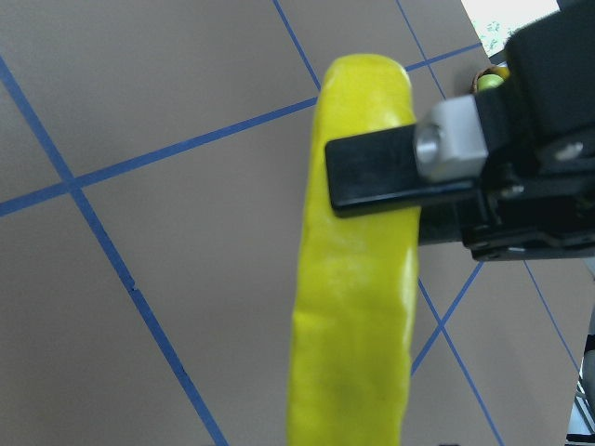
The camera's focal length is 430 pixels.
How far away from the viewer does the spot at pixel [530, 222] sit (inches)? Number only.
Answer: 6.1
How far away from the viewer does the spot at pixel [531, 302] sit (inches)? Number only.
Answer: 36.8
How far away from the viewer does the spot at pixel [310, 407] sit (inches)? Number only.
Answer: 5.5
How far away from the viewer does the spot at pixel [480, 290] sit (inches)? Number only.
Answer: 31.4
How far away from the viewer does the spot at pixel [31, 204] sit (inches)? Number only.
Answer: 13.5
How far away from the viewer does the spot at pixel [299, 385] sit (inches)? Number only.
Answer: 5.5
